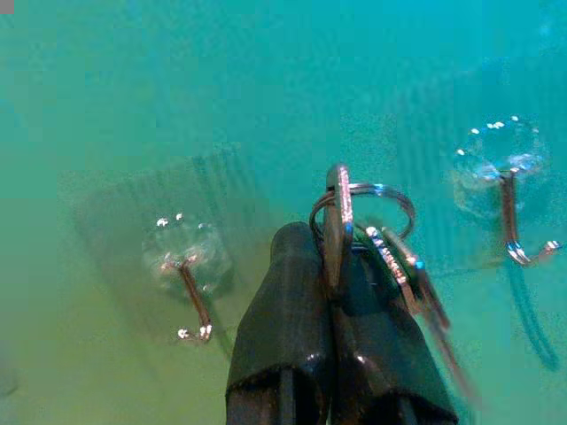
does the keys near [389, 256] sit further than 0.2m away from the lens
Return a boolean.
False
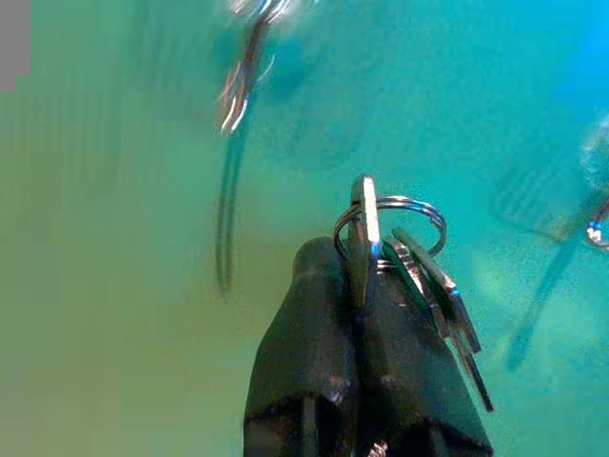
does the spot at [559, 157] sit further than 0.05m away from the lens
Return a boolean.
True
